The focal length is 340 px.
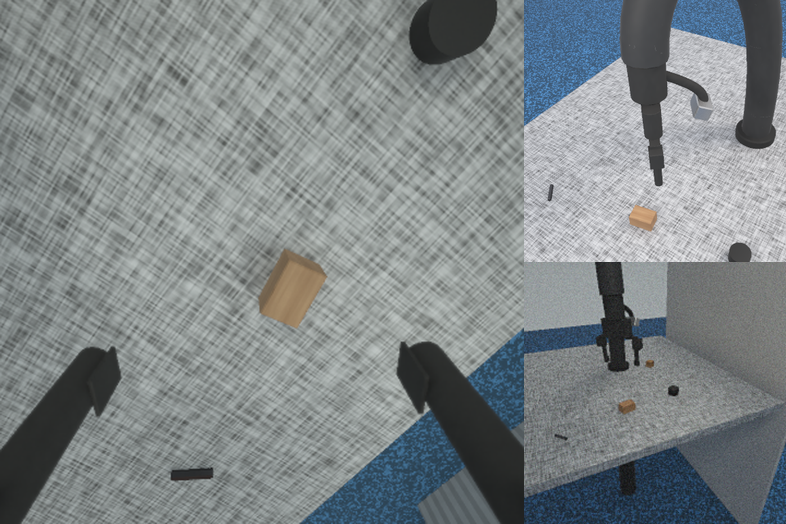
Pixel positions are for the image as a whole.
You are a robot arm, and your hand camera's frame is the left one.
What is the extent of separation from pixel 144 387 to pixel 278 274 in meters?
0.153

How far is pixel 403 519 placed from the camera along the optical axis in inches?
58.88

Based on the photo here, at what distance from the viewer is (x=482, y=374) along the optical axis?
1.253m

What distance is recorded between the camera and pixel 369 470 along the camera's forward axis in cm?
138.6

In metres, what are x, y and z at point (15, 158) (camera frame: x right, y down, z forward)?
(-0.161, -0.067, 0.209)

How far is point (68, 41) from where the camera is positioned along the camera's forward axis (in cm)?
18.9

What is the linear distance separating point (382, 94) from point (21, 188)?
9.52 inches

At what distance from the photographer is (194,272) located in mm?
243

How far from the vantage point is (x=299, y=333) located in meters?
0.266

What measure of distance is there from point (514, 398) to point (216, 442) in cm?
143.7

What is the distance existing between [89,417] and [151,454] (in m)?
0.065

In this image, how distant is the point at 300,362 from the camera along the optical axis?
0.904 ft

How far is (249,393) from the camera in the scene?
283 mm

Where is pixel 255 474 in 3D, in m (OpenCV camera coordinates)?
(-0.008, 0.197, 0.315)
